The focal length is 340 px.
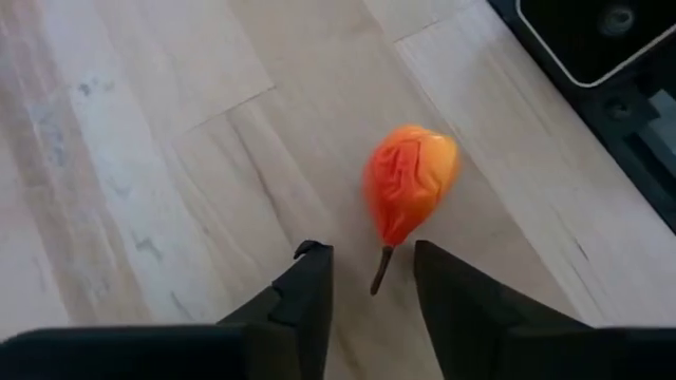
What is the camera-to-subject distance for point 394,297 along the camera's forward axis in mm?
110

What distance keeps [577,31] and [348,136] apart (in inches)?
3.26

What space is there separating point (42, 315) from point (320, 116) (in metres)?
0.11

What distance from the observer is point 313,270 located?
0.271ft

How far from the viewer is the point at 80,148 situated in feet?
0.41

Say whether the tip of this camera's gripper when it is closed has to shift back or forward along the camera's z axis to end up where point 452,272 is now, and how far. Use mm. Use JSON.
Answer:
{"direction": "back", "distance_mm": 28}

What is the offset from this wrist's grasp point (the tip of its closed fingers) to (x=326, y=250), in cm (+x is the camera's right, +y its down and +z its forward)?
(-1.4, -0.3, -1.1)

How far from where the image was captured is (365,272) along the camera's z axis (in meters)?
0.11

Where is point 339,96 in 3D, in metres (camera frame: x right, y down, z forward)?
(0.000, -0.036, 0.128)

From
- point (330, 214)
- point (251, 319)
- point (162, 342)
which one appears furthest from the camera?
point (330, 214)

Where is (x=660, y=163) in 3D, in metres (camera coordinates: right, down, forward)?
(0.111, -0.011, 0.117)

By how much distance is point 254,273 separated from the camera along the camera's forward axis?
0.11 metres

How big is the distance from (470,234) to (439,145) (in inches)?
1.43

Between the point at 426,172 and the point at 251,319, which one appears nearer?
the point at 251,319

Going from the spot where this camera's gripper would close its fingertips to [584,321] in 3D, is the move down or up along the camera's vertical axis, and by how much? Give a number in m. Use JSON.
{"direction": "down", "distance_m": 0.021}

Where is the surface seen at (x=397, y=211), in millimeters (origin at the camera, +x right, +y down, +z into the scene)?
(16, 5, 99)

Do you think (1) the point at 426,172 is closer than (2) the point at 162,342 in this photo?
No

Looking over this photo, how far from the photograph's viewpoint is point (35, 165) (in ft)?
0.40

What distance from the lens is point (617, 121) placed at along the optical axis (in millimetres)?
120

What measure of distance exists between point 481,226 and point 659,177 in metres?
0.07

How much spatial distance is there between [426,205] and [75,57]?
0.480 feet

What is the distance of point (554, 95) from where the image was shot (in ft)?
0.42

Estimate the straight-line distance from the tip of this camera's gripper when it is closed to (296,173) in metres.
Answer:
0.04

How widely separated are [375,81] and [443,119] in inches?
1.15

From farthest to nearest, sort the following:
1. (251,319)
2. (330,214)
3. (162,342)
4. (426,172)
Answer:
(330,214) > (426,172) > (251,319) > (162,342)

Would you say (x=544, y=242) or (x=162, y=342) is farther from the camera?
(x=544, y=242)

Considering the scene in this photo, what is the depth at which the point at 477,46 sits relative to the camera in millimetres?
133
